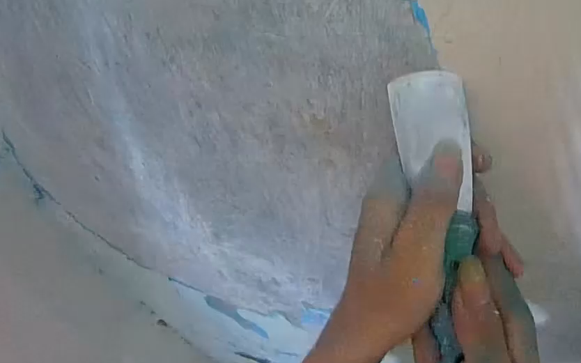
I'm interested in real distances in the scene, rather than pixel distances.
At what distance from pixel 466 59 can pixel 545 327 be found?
37.6 centimetres

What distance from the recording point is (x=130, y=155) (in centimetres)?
42.2

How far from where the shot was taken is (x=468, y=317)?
7.76 inches

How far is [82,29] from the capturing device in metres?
0.297

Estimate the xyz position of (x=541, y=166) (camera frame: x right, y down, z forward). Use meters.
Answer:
(0.151, -0.005, 0.230)

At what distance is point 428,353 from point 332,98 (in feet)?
0.525

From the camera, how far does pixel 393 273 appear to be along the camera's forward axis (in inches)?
7.86

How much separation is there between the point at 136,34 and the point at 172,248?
365mm

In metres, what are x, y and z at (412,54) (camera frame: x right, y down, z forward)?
(0.062, -0.065, 0.208)

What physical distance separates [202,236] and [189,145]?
6.89 inches

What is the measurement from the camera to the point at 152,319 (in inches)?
40.85

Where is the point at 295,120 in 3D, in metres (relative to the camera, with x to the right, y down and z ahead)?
(0.003, -0.040, 0.284)

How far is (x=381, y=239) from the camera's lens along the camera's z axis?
0.678ft

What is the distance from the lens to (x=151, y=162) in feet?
1.353

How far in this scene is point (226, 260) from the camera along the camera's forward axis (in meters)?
0.538

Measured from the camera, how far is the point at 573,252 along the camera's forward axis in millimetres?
289
